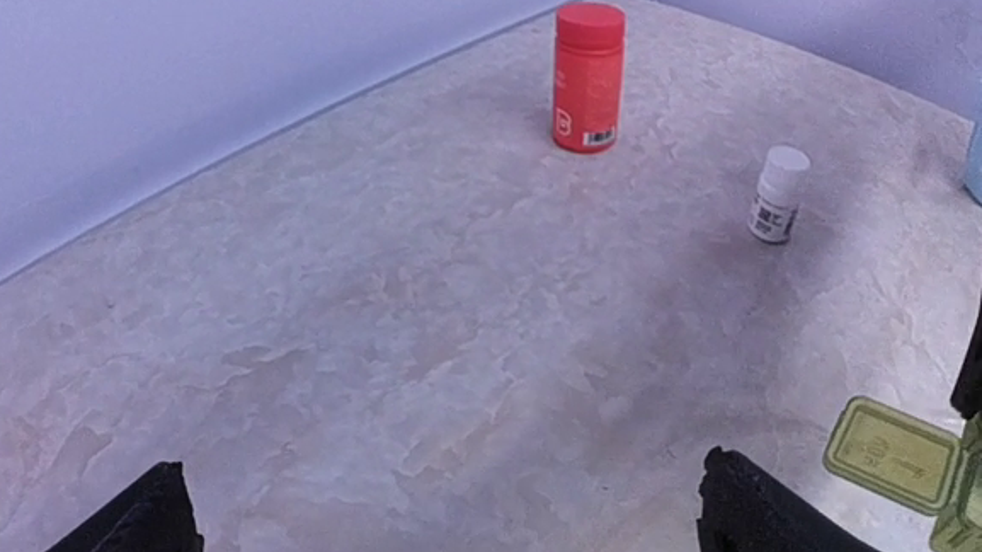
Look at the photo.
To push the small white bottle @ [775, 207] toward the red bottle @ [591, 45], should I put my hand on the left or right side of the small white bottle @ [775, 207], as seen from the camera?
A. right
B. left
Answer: A. right
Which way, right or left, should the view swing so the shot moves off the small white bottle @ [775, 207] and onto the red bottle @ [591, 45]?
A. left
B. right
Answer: A. left
